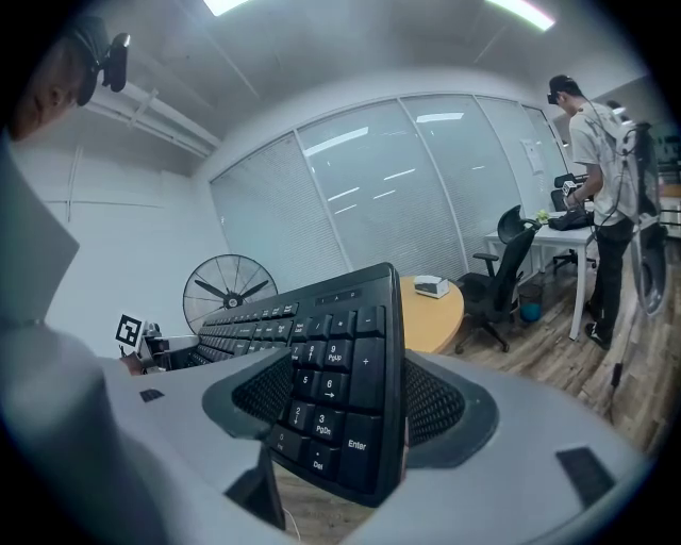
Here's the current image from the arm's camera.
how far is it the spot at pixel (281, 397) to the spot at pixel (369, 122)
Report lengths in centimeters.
111.0 cm.
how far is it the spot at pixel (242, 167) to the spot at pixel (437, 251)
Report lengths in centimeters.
124.3 cm.
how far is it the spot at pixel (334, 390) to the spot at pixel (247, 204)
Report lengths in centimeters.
94.9 cm.
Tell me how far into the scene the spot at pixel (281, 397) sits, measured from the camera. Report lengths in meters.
0.075 m.
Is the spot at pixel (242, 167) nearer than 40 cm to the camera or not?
No.
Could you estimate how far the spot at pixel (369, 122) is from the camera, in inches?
27.6 in.
